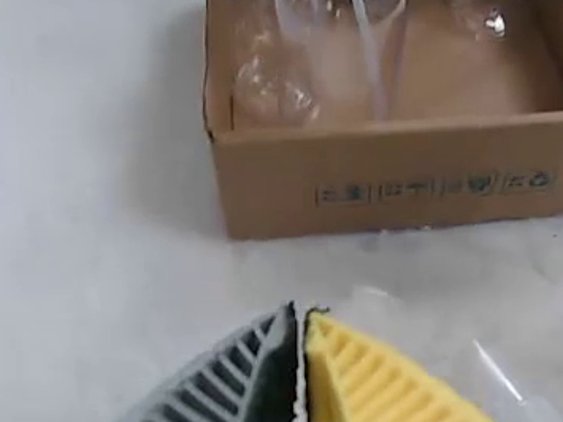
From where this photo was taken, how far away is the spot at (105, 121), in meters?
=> About 0.320m
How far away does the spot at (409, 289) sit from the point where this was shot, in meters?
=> About 0.251m
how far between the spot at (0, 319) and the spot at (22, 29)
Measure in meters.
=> About 0.164m
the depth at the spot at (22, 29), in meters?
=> About 0.364m
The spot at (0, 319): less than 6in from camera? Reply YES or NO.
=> NO
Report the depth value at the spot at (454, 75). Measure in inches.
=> About 12.4in
